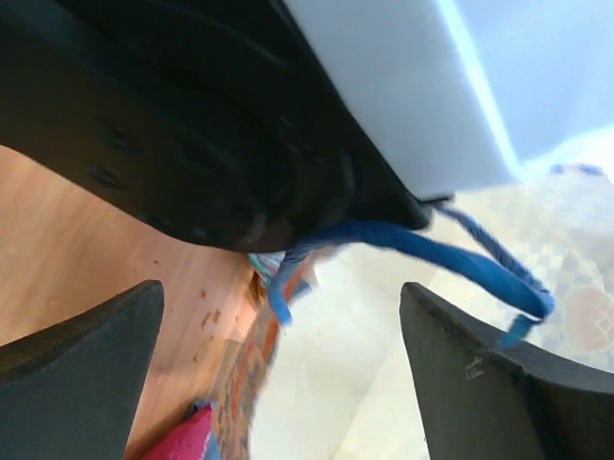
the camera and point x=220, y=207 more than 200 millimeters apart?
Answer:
no
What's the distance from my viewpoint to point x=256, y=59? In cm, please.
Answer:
roughly 5.8 centimeters
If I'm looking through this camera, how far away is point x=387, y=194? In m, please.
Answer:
roughly 0.073 meters
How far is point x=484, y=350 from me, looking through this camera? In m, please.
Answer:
roughly 0.087 meters
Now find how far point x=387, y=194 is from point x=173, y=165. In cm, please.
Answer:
roughly 3.5 centimeters
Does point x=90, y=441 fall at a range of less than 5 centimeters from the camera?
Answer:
no
